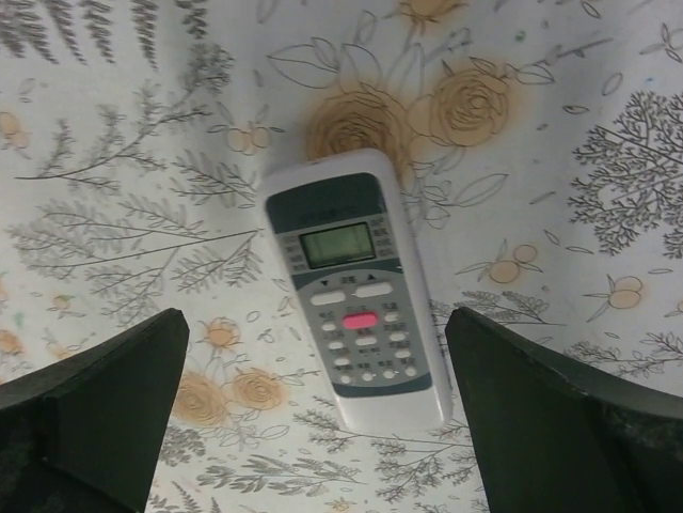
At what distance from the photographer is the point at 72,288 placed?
231 mm

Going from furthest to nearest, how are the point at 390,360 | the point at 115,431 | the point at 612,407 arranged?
the point at 390,360 > the point at 115,431 > the point at 612,407

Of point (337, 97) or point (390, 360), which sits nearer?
point (337, 97)

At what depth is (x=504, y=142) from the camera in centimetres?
16.7

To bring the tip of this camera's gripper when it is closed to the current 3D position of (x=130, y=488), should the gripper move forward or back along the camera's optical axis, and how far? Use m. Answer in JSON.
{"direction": "back", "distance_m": 0.045}

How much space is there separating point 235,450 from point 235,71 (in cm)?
21.0

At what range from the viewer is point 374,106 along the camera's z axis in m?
0.168

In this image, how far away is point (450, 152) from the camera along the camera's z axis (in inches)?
6.75

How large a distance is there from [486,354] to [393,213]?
0.068 metres

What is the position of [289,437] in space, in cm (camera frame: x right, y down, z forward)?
(-2.9, 10.1, 25.6)

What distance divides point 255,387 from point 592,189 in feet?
0.592

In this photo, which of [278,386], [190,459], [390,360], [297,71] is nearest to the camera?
[297,71]

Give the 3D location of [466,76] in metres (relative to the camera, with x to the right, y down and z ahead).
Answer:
(0.042, -0.061, 0.159)

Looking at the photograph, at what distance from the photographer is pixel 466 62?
15.7 centimetres

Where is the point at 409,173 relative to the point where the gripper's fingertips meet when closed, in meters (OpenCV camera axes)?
(0.034, -0.051, 0.028)

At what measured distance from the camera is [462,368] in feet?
0.452

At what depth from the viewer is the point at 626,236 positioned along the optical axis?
0.577ft

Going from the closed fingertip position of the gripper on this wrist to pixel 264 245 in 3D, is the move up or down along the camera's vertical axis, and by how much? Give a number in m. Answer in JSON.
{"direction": "up", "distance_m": 0.025}

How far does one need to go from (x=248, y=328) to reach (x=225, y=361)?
2.7 centimetres

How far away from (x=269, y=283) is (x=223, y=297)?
0.084 ft

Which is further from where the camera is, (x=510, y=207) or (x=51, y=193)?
(x=51, y=193)

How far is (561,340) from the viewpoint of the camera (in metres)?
0.200

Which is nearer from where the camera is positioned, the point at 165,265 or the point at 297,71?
the point at 297,71

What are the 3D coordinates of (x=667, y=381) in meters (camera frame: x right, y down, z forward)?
(0.139, 0.053, 0.202)

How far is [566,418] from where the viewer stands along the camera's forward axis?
0.080 metres

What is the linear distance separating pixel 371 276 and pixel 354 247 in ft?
0.046

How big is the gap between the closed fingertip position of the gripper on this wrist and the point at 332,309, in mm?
43
